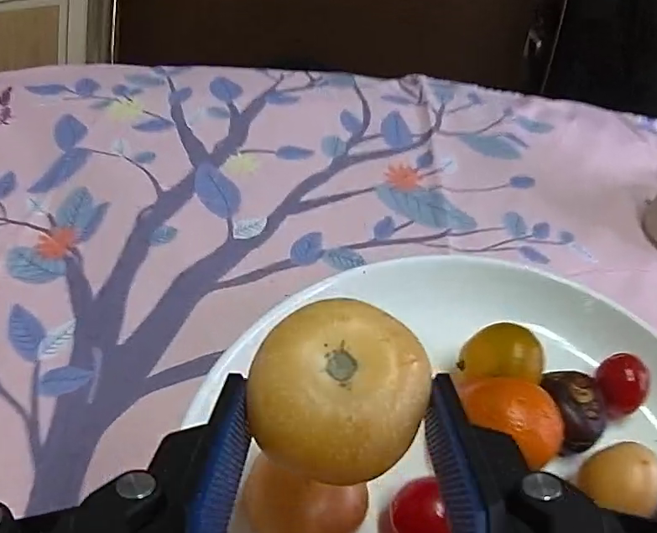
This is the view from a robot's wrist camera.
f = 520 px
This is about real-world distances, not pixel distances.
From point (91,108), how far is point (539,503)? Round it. ~16 in
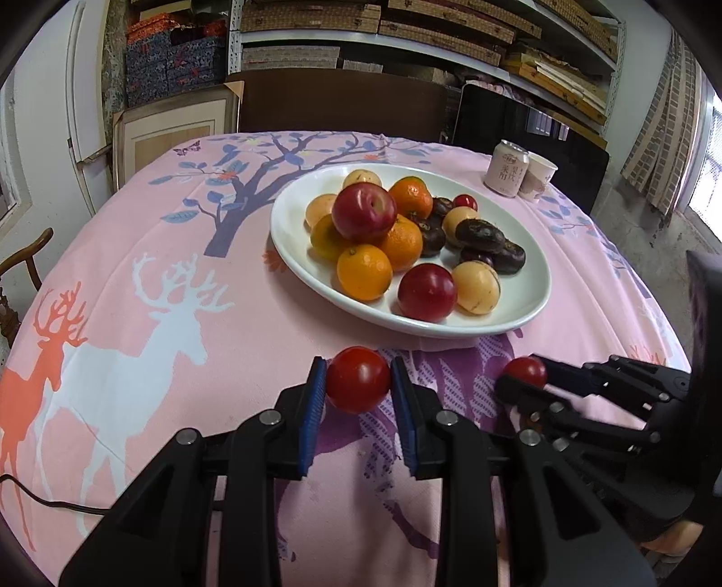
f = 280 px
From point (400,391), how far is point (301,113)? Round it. ~44 in
